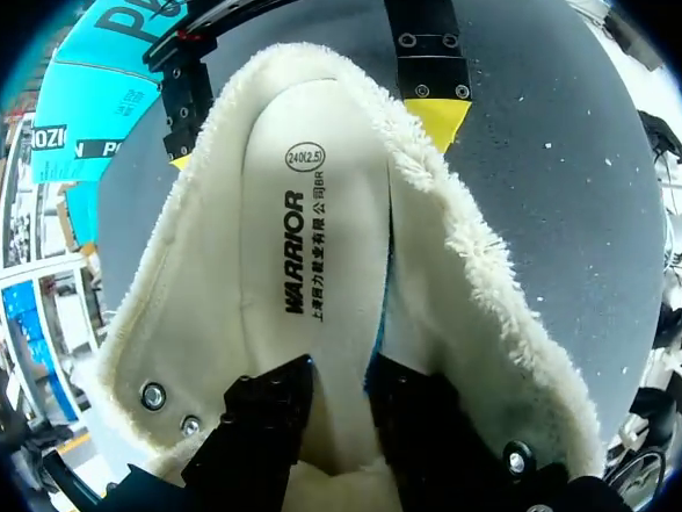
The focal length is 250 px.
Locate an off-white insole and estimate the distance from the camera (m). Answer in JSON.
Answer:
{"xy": [320, 195], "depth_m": 0.089}

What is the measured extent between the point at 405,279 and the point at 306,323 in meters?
0.042

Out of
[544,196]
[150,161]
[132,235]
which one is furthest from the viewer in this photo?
[132,235]

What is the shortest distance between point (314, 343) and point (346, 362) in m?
0.015

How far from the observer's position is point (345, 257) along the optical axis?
0.295 feet

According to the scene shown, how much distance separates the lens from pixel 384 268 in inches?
3.41

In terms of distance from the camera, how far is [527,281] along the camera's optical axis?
0.084 meters

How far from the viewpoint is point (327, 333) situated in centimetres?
9.2

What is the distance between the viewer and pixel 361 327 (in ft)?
0.293

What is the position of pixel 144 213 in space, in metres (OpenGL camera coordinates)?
(-0.187, 0.045, -0.176)

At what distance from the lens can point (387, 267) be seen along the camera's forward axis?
88 millimetres

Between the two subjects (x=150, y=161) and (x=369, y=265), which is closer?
(x=369, y=265)

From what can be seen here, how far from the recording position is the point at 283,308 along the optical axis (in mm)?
95

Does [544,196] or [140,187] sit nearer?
[544,196]

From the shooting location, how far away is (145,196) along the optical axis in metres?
0.173

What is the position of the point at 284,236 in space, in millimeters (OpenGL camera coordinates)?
(-22, 8, -93)
